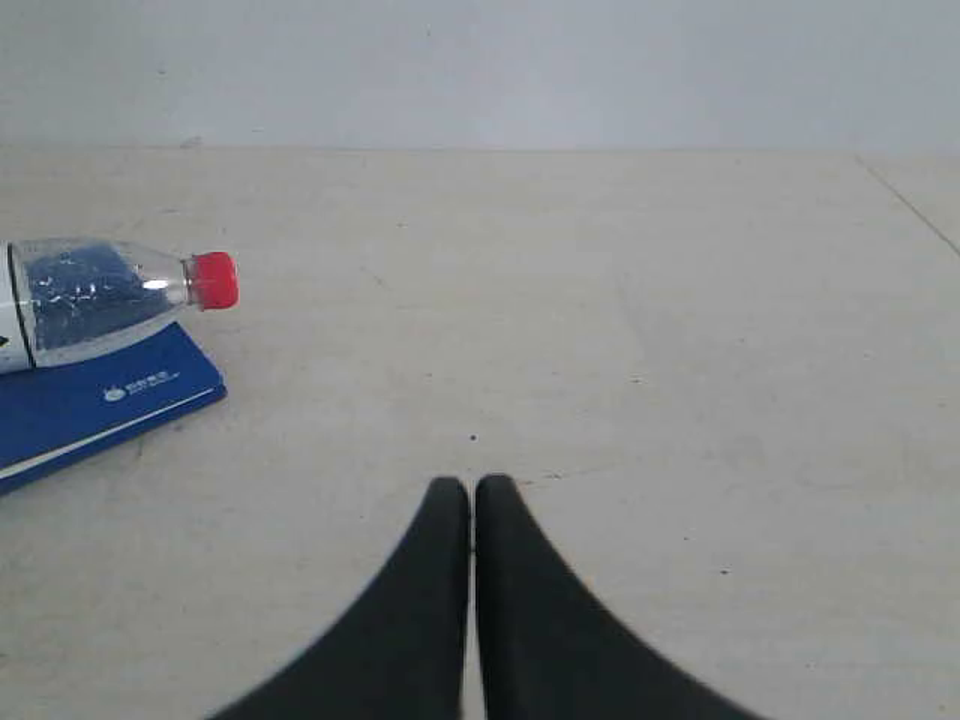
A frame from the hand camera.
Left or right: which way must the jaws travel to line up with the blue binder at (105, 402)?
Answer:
Easy: left.
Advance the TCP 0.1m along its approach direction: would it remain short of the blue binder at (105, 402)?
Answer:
Yes.
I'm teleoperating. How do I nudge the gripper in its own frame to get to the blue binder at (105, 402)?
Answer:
It's 0.184m to the left, 0.090m down and 0.236m forward.
